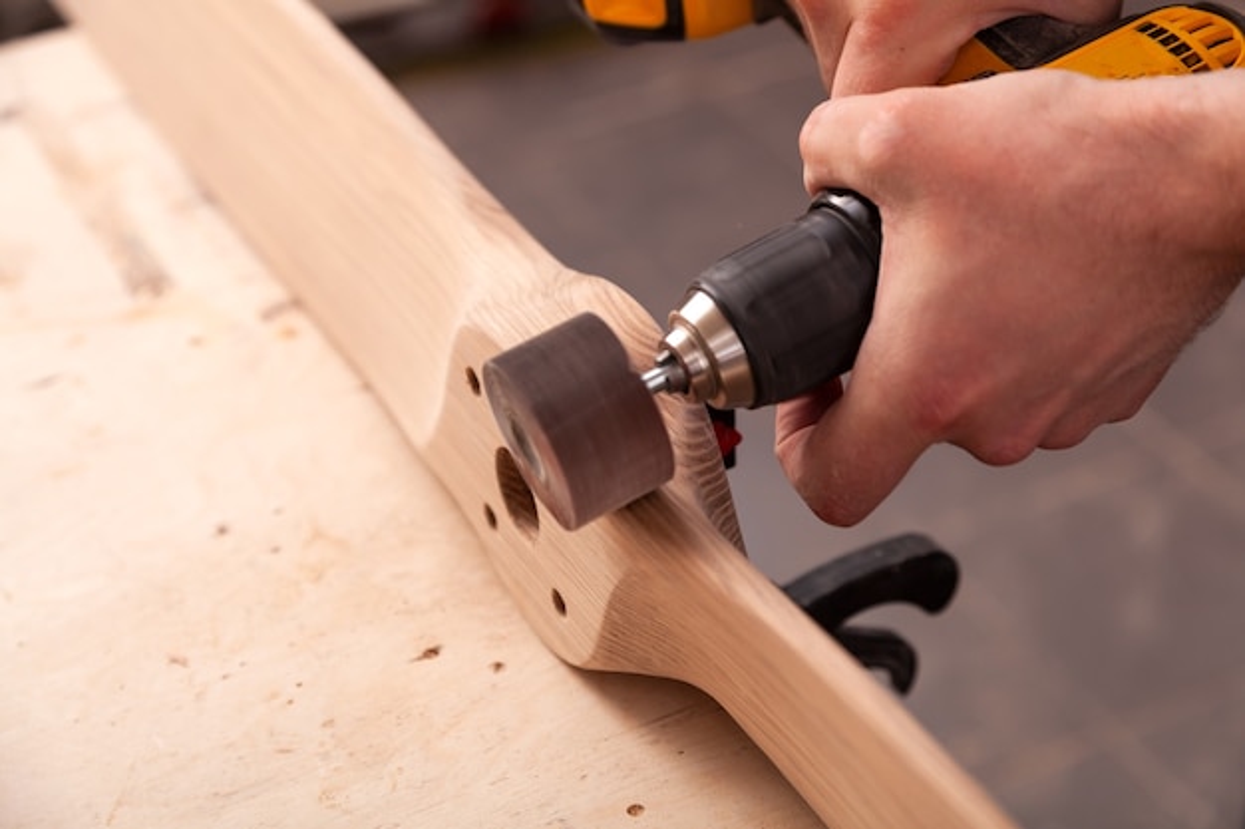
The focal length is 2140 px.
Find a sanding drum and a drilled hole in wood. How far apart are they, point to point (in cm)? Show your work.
Sanding drum: pixel (579, 420), depth ≈ 48.5 cm
Drilled hole in wood: pixel (516, 494), depth ≈ 57.1 cm
Difference in the image plane ≈ 2.7 cm
Depth difference = 57.1 − 48.5 = 8.6 cm
Total distance = √(difference in the image plane² + depth difference²) = √(2.7² + 8.6²) = 9.0 cm
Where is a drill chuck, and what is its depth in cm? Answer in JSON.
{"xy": [776, 311], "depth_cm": 49.1}
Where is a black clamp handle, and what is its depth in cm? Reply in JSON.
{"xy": [874, 589], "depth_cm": 64.0}
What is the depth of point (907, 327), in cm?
48.9
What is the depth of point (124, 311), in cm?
70.2
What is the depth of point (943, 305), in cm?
48.7
